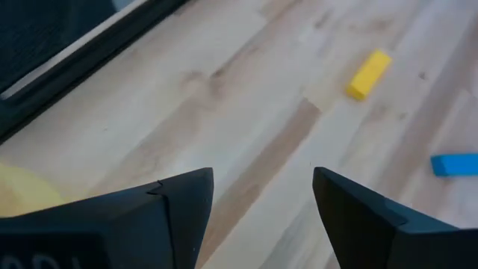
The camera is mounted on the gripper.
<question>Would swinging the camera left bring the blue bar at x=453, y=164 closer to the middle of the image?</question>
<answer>No</answer>
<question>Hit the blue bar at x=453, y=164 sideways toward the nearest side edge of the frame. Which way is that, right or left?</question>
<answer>Right</answer>
